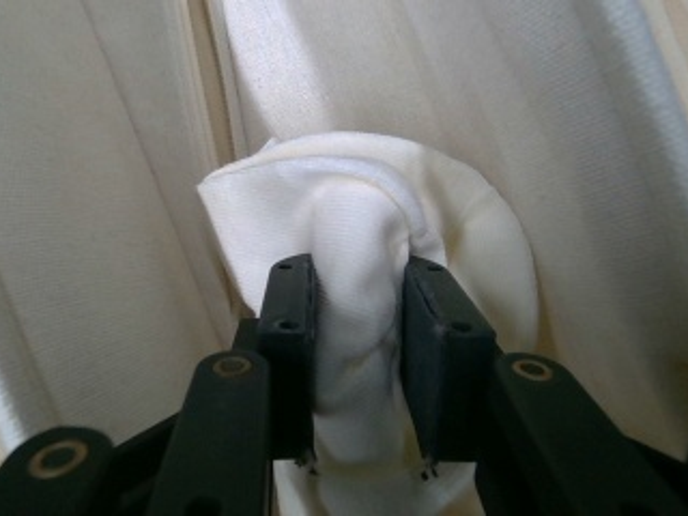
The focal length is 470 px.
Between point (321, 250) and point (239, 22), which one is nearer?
point (321, 250)

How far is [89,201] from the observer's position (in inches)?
4.13

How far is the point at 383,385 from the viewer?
3.70 inches

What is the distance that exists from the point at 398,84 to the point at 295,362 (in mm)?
111

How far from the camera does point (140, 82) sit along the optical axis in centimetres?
15.2

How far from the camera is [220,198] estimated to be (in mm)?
111

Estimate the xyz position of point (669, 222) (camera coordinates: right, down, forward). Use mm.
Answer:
(46, -5, 69)

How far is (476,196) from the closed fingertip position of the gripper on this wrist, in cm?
3.8

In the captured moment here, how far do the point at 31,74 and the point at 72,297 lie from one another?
55mm

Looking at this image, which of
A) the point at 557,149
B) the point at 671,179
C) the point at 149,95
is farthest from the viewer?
the point at 149,95

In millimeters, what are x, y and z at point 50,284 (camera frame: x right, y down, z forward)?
(-53, 5, 81)

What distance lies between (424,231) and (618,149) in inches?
1.54

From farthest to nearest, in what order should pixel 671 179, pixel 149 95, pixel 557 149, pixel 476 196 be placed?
pixel 149 95 > pixel 476 196 > pixel 557 149 > pixel 671 179

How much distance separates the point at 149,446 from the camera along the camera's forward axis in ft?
0.204

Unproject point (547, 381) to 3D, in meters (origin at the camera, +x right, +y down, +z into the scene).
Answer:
(0.029, 0.018, 0.068)

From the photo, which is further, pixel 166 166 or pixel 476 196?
pixel 166 166

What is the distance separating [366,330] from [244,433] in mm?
40

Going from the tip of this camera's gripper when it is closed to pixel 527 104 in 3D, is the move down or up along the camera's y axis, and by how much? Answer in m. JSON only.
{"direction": "up", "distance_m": 0.036}

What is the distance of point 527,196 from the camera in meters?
0.109

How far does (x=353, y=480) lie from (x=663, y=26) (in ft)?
0.573

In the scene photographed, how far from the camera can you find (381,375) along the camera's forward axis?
0.094 m

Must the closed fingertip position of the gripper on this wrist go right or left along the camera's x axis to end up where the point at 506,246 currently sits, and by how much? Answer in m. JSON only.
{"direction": "right", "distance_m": 0.037}

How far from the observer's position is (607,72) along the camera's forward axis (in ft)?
0.225

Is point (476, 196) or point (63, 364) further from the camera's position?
point (476, 196)

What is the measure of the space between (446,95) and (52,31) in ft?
0.378

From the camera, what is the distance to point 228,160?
0.513 ft

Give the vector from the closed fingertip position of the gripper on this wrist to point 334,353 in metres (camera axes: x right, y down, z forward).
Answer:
(-0.002, 0.012, -0.021)
